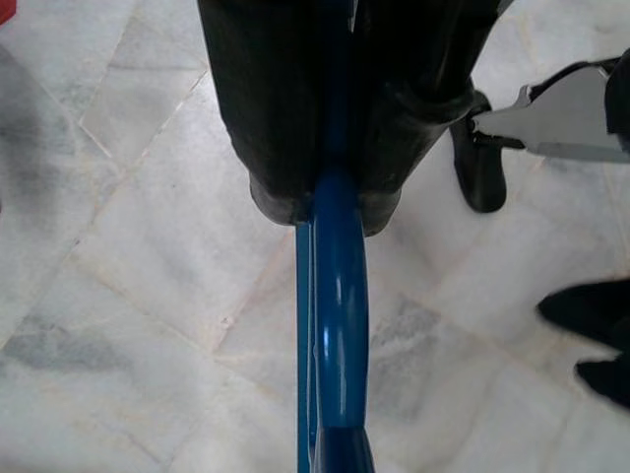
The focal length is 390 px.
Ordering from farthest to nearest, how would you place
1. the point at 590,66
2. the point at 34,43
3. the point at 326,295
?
1. the point at 34,43
2. the point at 590,66
3. the point at 326,295

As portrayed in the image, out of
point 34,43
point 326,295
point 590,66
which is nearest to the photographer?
point 326,295

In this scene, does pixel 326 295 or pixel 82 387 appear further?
pixel 82 387

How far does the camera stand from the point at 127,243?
611 millimetres

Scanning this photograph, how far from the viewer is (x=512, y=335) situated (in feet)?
2.128

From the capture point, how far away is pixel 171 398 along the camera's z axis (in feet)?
2.061

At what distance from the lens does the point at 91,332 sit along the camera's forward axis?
61.7 cm

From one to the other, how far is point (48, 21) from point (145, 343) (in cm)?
51.0

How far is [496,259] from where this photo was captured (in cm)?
64.1

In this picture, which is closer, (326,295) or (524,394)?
(326,295)

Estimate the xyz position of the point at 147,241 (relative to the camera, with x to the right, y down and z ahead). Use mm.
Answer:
(-260, -3, 612)

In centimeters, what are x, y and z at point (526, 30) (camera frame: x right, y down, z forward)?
(33.6, -34.0, 62.3)

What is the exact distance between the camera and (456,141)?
611 mm

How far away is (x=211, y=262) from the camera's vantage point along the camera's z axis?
0.618m

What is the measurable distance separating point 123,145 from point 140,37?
6.45 inches

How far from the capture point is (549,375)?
65.8 cm

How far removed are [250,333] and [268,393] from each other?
0.102 meters

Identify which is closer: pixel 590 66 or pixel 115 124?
pixel 590 66

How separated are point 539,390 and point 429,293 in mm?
255

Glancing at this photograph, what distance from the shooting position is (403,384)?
0.643m

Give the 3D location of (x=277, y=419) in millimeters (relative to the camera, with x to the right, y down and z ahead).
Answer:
(-61, 283, 636)

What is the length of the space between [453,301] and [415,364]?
119 millimetres

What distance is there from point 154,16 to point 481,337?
2.363 feet
